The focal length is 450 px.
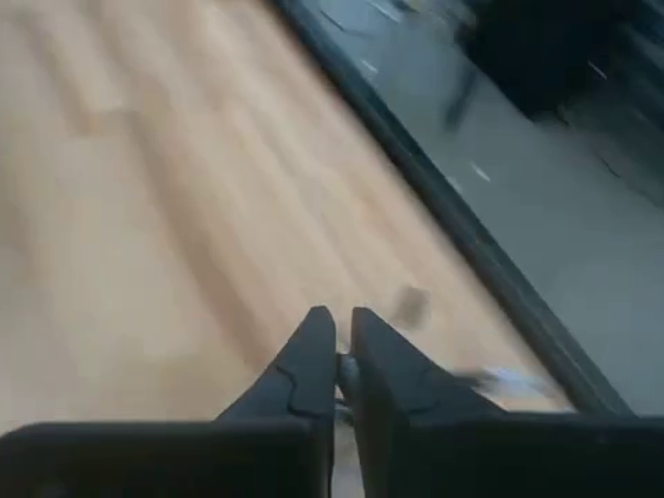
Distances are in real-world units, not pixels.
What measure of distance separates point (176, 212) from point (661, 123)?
108.94 inches

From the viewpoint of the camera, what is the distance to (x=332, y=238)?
0.460 m

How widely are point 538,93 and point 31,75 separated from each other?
7.460ft

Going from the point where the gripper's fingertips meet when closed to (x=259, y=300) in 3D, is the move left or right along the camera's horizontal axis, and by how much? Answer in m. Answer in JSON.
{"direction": "left", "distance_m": 0.067}

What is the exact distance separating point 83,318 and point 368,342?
324mm

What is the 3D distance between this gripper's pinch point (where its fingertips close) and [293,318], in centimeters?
29.6

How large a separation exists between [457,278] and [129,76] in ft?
1.382

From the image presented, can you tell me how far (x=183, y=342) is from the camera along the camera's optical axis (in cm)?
35.5

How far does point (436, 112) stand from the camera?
2.078 m

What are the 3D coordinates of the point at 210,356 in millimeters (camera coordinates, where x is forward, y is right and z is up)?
(357, -99, -87)

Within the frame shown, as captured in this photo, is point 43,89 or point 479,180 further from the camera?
point 479,180

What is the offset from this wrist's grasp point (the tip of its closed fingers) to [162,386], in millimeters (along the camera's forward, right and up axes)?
(222, -131, -86)

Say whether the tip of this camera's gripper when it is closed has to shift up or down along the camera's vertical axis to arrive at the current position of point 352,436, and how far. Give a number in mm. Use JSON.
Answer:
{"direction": "down", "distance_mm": 131}

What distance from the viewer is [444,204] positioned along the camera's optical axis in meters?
0.518

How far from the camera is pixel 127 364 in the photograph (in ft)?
1.087

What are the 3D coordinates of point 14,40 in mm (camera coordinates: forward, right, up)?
(452, -341, 224)

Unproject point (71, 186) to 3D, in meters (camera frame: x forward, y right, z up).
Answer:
(0.390, -0.238, 0.057)

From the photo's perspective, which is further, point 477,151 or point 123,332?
point 477,151

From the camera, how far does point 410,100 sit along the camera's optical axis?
207.0cm

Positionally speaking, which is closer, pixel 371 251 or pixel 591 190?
pixel 371 251

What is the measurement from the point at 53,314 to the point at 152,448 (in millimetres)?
361

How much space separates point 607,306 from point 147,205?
1870 mm

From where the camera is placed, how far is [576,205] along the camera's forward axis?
6.727 ft

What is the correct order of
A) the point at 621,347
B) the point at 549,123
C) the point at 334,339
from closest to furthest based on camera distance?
the point at 334,339, the point at 621,347, the point at 549,123

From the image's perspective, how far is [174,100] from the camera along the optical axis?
48.5 centimetres

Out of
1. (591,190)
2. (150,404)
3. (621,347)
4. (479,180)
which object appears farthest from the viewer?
(591,190)

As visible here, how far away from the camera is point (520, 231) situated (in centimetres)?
185.4
